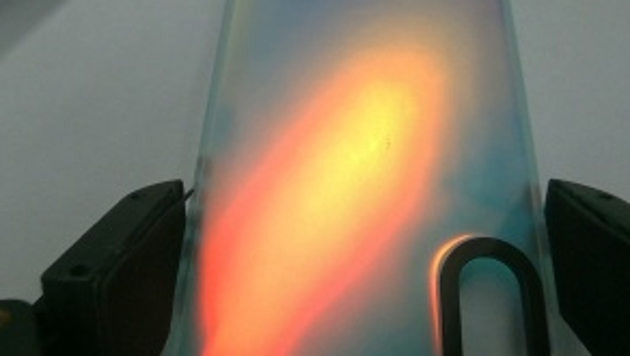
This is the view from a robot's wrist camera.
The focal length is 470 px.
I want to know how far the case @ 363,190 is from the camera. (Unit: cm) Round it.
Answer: 9 centimeters.
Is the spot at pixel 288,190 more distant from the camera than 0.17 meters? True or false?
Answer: False.
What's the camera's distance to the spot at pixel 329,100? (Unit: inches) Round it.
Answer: 4 inches.
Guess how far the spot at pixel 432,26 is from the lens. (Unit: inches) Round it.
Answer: 5 inches.
